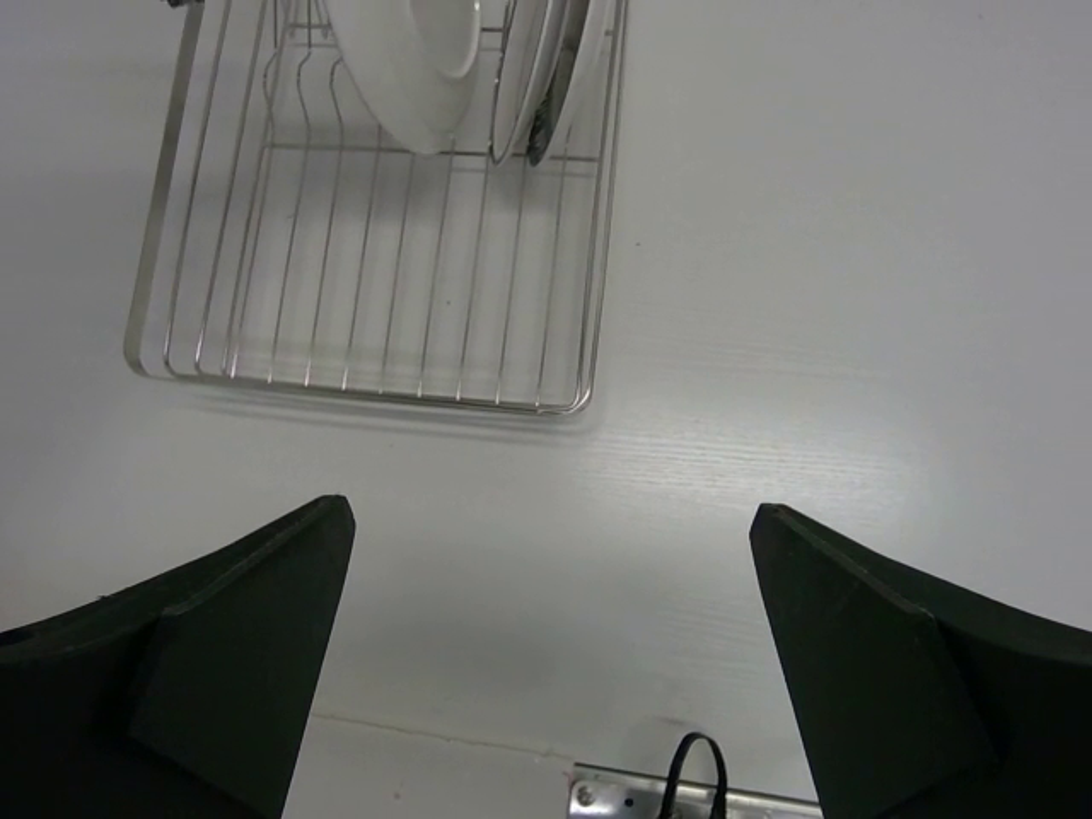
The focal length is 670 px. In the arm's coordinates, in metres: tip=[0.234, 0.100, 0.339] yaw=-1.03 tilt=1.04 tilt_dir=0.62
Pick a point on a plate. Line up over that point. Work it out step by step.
Plate: at (406, 50)
Going straight down, the gripper lands at: (612, 532)
Offset right in the picture ≈ -0.098 m
Offset up in the picture ≈ 0.256 m
Picture right, in the arm's axes = (cos(yaw), sin(yaw)) = (cos(-1.03), sin(-1.03)) = (0.515, -0.857)
Picture up, in the arm's axes = (-sin(yaw), cos(yaw)) = (0.857, 0.515)
Move = offset right · picture right + offset up · picture up = -0.098 · (0.515, -0.857) + 0.256 · (0.857, 0.515) = (0.169, 0.216) m
Target = tip + move = (0.234, 0.100) + (0.169, 0.216) = (0.403, 0.316) m
Distance to move = √(0.169² + 0.216²) = 0.274 m
Lined up before moving (within 0.02 m)? 0.274 ≥ 0.02, so no
